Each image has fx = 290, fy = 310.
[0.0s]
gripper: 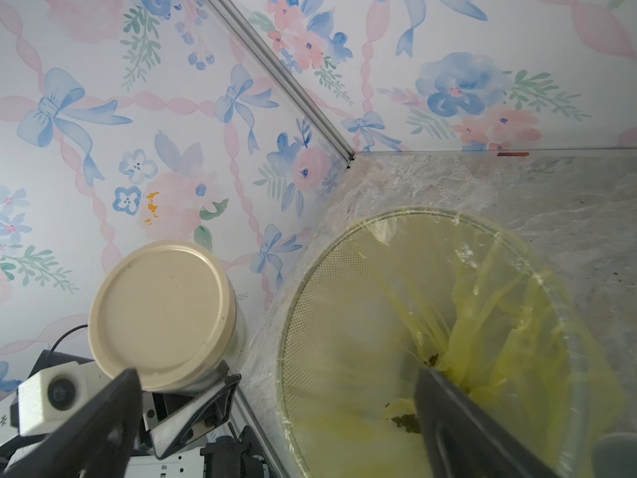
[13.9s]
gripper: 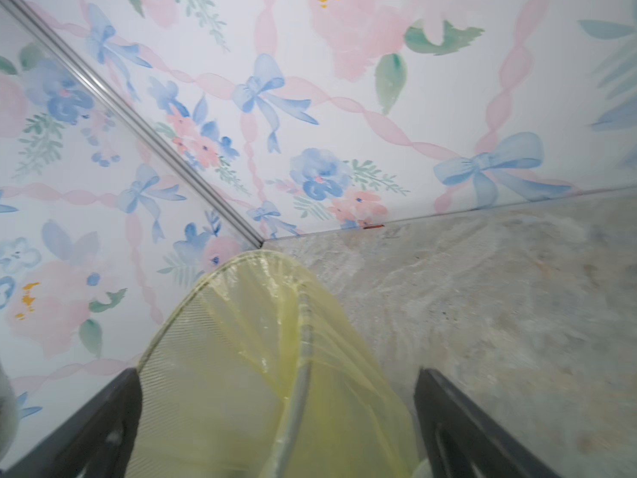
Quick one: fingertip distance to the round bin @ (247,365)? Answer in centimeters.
Estimated at 31.5 cm.

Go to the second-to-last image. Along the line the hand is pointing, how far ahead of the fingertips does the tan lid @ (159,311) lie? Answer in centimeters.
Estimated 6.2 cm.

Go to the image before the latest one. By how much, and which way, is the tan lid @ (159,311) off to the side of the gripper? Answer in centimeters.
Looks like 7.2 cm left.

